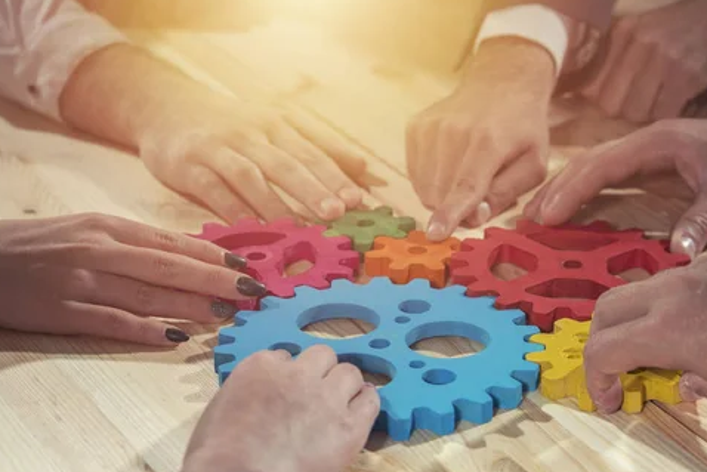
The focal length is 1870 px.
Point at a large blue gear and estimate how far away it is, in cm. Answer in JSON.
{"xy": [395, 354], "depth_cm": 126.1}
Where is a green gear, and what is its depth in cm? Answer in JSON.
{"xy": [370, 227], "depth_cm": 142.9}
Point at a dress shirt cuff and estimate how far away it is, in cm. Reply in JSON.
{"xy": [530, 28], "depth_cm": 161.0}
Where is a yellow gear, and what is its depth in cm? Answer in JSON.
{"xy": [573, 372], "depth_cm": 123.5}
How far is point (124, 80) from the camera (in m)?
1.568
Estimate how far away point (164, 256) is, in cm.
129.4
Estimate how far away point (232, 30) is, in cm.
179.0
